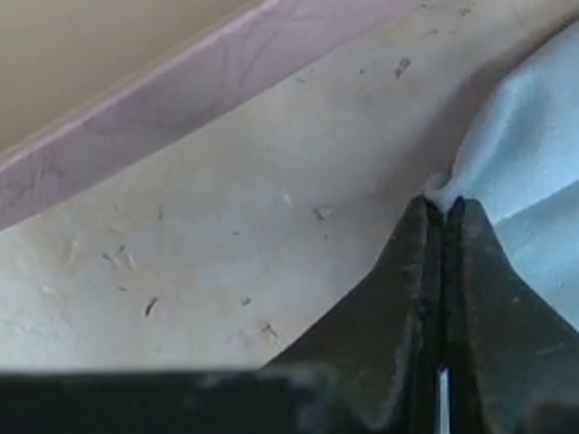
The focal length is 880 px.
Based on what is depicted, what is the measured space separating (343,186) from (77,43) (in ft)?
0.162

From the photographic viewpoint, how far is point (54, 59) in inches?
5.69

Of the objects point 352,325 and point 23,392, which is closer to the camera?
point 23,392

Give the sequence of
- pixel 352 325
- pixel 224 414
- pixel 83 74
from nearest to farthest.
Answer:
pixel 224 414
pixel 352 325
pixel 83 74

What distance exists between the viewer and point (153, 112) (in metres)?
0.099

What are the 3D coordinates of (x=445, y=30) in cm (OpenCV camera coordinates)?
(2.7, -3.2, 14.8)

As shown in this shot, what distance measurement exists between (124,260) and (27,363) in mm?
23

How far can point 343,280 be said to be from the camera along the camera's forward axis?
157 millimetres

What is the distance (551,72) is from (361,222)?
4.2 cm

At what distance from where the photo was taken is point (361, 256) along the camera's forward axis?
156mm

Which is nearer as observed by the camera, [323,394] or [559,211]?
[323,394]

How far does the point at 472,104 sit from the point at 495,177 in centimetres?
1.4

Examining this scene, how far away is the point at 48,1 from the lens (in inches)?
5.64

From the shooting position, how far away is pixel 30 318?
155 mm

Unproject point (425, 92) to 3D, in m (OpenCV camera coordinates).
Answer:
(0.024, -0.022, 0.150)

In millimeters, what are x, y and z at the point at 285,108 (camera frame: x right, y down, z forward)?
(-1, -19, 150)

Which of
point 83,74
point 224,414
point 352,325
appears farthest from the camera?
point 83,74

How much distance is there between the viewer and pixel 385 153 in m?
0.152

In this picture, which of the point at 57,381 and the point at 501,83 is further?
the point at 501,83

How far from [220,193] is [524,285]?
0.063 meters

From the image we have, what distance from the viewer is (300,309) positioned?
0.516ft

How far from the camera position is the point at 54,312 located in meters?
0.155
